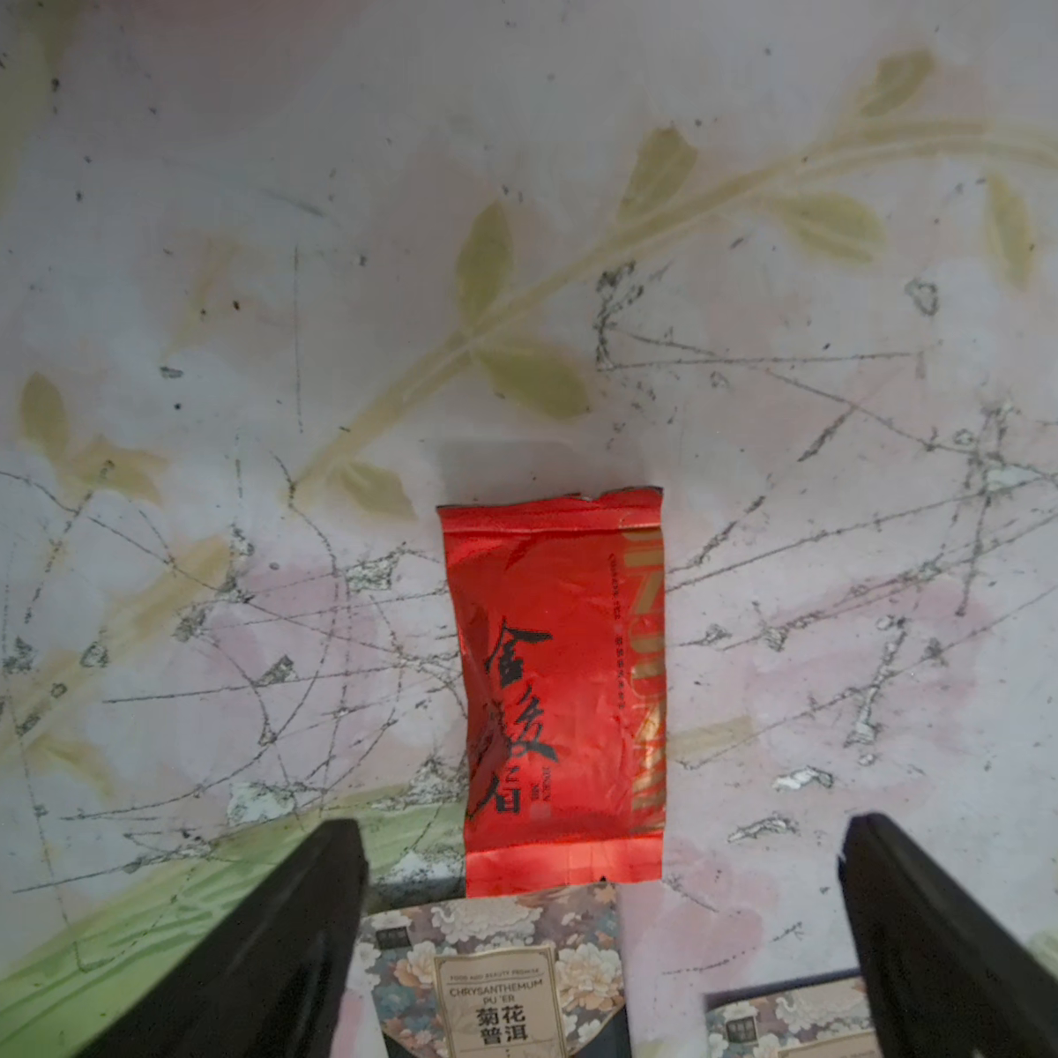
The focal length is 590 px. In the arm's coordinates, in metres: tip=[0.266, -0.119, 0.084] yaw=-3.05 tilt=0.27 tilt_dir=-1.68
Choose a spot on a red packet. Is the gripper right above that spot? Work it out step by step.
Red packet: at (553, 567)
Where the gripper would land: (592, 686)
Gap right in the image ~ -0.009 m
Gap up in the image ~ 0.028 m
Image right, in the arm's axes = (cos(yaw), sin(yaw)) = (cos(-3.05), sin(-3.05)) = (-0.996, -0.091)
Image up, in the arm's axes = (-sin(yaw), cos(yaw)) = (0.091, -0.996)
Move = gap right * image right + gap up * image up = -0.009 * (-0.996, -0.091) + 0.028 * (0.091, -0.996) = (0.012, -0.027) m
Goal = tip + move = (0.266, -0.119) + (0.012, -0.027) = (0.278, -0.146) m
Distance to move = sqrt(0.012**2 + (-0.027)**2) = 0.030 m
Lined up (within 0.02 m)? 0.030 >= 0.02, so no
